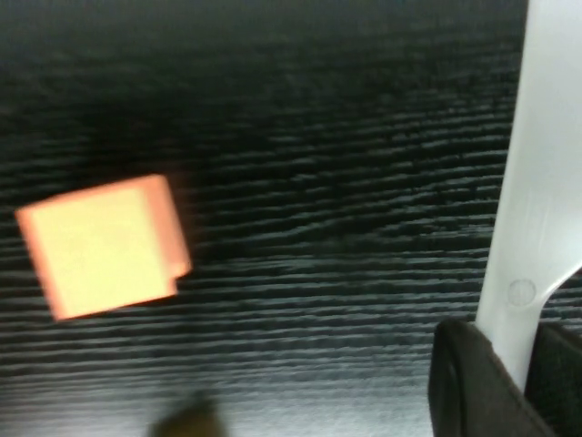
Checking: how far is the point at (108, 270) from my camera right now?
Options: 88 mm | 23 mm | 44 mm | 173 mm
173 mm
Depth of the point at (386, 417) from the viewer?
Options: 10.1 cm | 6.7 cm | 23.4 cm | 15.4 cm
23.4 cm
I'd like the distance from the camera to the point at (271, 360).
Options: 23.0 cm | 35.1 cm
23.0 cm
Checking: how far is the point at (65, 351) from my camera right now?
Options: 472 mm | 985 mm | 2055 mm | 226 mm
226 mm
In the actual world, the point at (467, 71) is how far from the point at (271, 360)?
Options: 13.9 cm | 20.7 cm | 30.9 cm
13.9 cm
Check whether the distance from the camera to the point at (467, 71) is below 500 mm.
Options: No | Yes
Yes
